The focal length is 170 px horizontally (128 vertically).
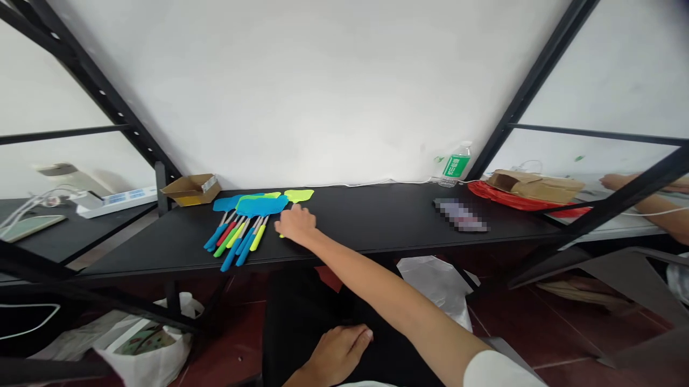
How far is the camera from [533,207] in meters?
0.530

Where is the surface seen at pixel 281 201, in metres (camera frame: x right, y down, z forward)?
(-0.219, 0.034, 0.564)

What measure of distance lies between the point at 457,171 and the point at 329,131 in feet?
1.705

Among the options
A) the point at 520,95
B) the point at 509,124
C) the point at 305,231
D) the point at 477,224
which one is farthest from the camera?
the point at 509,124

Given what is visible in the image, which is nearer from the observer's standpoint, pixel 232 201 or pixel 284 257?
pixel 284 257

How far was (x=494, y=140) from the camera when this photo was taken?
2.092 ft

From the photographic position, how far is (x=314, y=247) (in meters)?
0.328

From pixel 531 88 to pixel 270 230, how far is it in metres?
0.915

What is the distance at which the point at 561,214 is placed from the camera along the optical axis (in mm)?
527

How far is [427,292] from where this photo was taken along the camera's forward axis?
36.07 inches

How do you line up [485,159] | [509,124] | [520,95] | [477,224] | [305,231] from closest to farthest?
1. [305,231]
2. [477,224]
3. [520,95]
4. [509,124]
5. [485,159]

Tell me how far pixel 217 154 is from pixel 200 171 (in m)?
0.113

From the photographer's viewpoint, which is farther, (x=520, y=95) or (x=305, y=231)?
(x=520, y=95)

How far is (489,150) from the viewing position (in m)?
0.670

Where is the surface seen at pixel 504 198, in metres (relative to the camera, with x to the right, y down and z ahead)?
(0.517, 0.018, 0.566)

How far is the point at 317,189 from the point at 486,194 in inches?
24.27

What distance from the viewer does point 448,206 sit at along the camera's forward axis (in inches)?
20.08

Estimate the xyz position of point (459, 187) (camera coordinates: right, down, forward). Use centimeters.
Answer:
(46.4, -3.6, 71.5)

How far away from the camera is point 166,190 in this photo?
1.685 feet

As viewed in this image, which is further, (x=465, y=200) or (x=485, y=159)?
(x=485, y=159)

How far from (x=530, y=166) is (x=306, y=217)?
92.7 cm

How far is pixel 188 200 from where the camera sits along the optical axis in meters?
0.550

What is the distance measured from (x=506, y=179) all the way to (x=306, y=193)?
0.753m
